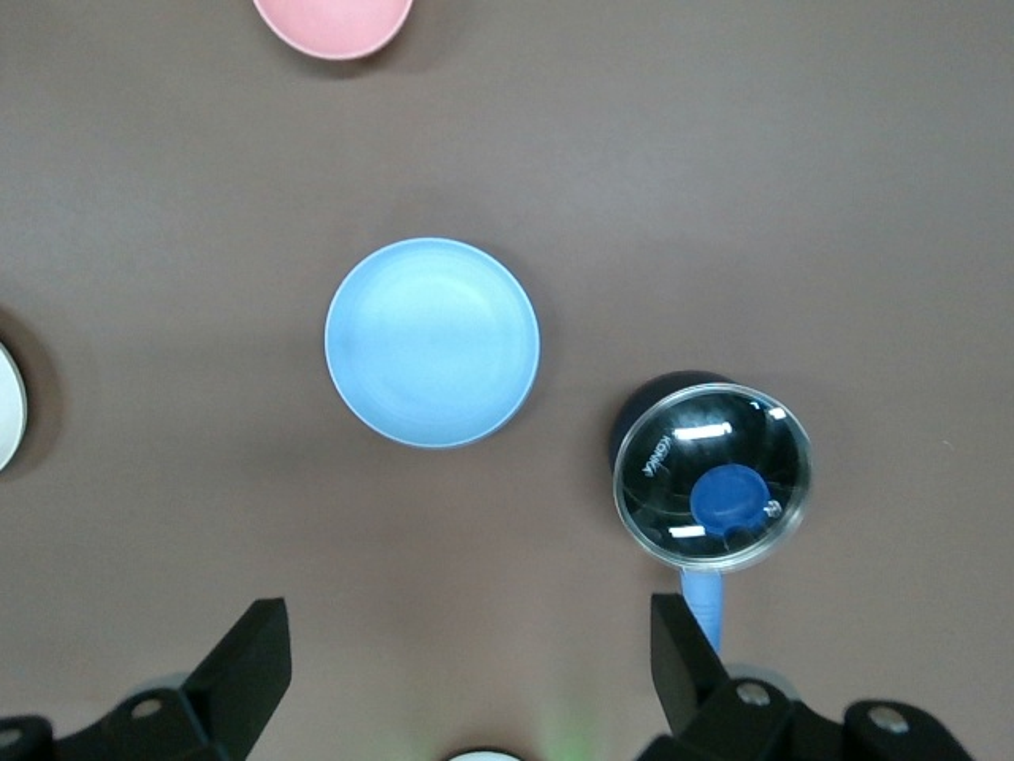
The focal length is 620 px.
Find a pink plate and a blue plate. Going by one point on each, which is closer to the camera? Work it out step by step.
Pink plate: pixel (336, 30), depth: about 52.6 cm
Blue plate: pixel (431, 332), depth: about 59.3 cm
Compare the depths: 52.6 < 59.3
Closer: pink plate
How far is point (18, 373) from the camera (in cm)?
59.0
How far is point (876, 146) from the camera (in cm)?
54.8
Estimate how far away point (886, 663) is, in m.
0.655
